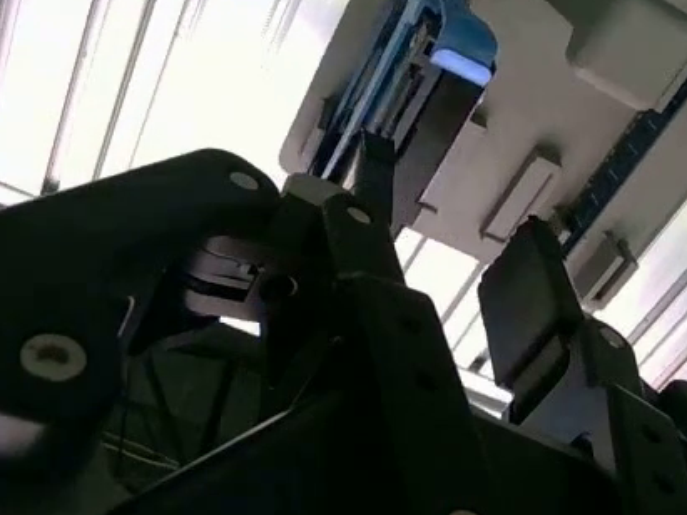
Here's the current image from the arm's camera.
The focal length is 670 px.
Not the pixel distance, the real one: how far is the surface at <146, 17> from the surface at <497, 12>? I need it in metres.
0.17 m.
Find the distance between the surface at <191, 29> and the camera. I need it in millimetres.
336 mm.
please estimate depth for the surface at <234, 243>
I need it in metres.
0.10 m.
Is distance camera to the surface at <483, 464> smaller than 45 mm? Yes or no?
No.
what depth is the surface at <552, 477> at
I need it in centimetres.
8 cm.
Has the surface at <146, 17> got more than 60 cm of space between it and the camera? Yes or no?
No.
